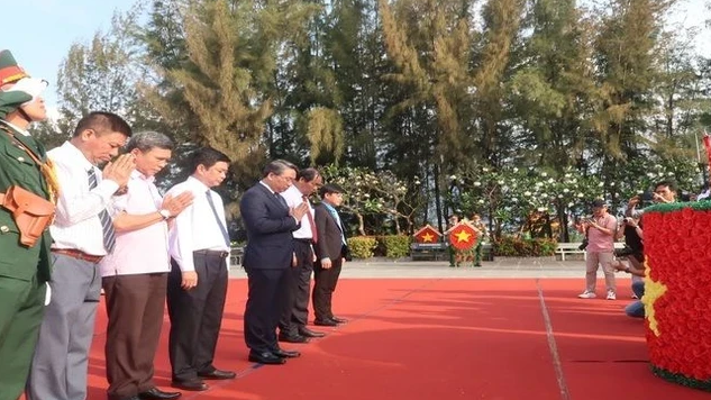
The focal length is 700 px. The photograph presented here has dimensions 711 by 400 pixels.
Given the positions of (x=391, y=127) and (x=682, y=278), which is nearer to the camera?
(x=682, y=278)

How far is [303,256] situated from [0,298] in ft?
12.5

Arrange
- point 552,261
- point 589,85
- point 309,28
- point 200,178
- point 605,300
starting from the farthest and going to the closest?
point 309,28 > point 589,85 > point 552,261 > point 605,300 > point 200,178

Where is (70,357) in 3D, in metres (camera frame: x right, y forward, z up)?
(-1.31, 3.18, -0.72)

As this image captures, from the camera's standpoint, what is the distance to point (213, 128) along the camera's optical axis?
24.1m

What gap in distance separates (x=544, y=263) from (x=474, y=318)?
37.6 ft

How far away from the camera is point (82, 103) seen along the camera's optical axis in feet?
96.3

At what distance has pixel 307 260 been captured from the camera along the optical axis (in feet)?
20.3

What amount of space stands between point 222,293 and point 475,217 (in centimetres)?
1510

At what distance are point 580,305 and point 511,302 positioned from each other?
825 millimetres

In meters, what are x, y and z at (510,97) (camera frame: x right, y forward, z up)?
(5.14, 23.57, 3.40)

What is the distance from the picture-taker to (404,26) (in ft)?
78.5

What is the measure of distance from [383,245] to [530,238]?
182 inches

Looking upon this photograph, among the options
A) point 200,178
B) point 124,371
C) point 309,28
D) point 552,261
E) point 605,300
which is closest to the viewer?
point 124,371

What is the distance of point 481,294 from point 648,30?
1564 centimetres

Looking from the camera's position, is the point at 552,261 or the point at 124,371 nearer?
the point at 124,371

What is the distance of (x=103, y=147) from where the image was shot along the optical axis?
3.12m

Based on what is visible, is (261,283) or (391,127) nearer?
(261,283)

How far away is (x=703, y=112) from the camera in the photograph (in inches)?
939

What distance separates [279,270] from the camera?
500cm

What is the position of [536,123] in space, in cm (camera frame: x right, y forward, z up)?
(597, 2347, 254)

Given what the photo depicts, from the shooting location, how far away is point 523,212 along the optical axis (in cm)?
2234

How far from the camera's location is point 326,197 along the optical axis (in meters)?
6.92
